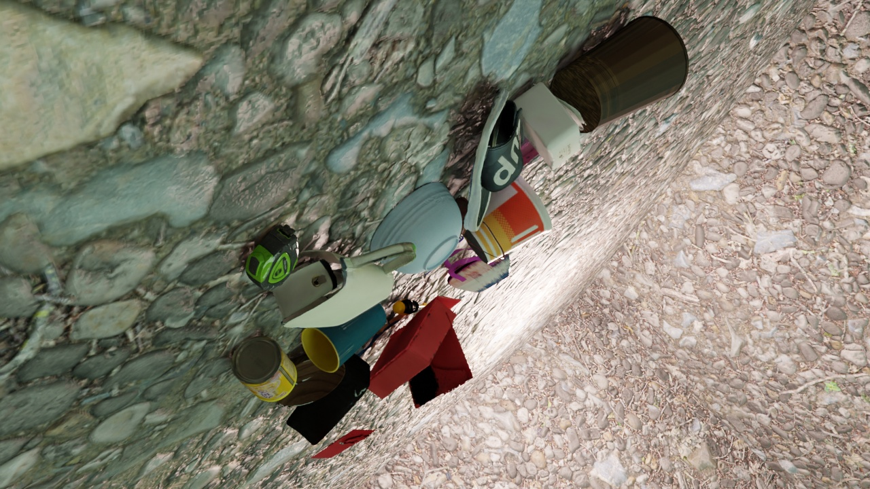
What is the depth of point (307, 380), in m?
0.98
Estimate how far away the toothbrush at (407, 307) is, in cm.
120.9
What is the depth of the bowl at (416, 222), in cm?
90.4
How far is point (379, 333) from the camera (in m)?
1.20
